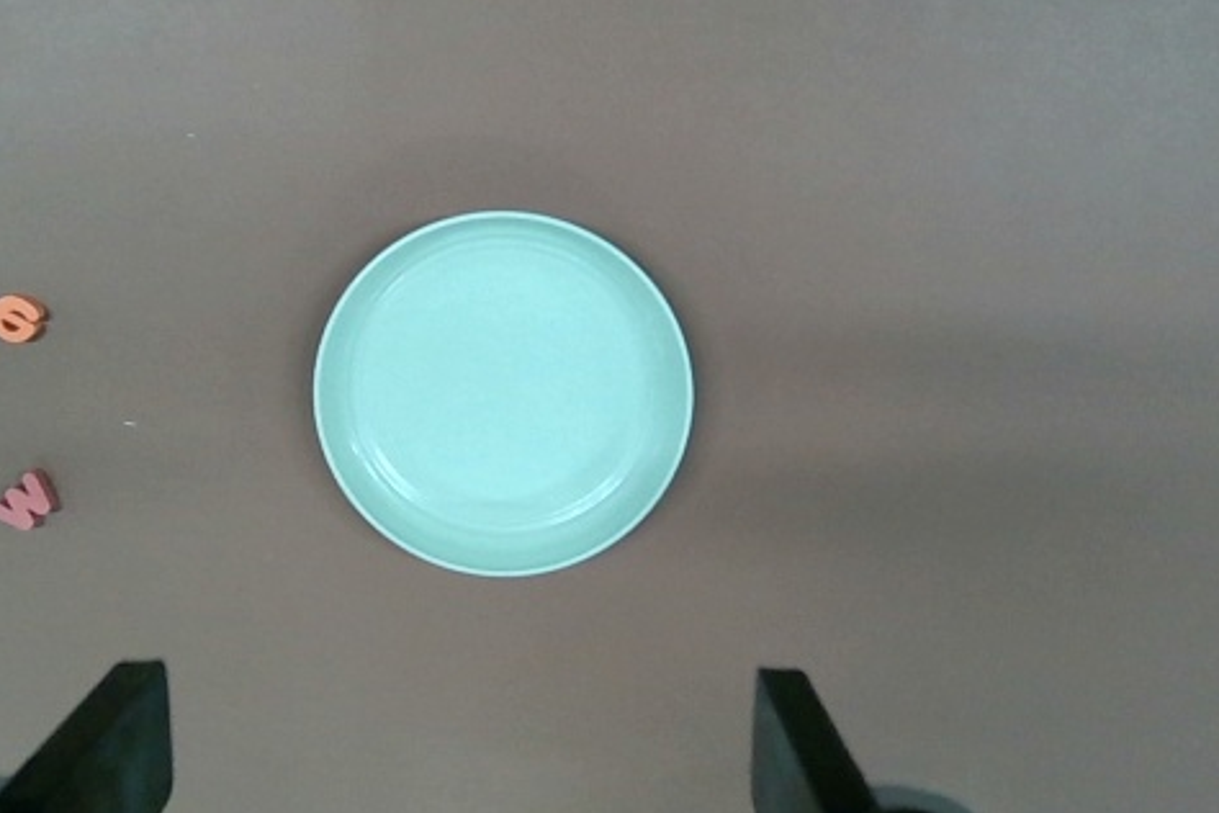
Work out how far the blue plate at (505, 394) is from the camera's viewpoint. Report lengths in mm. 541
Do you know how wide the blue plate at (505, 394) is in mm? 198
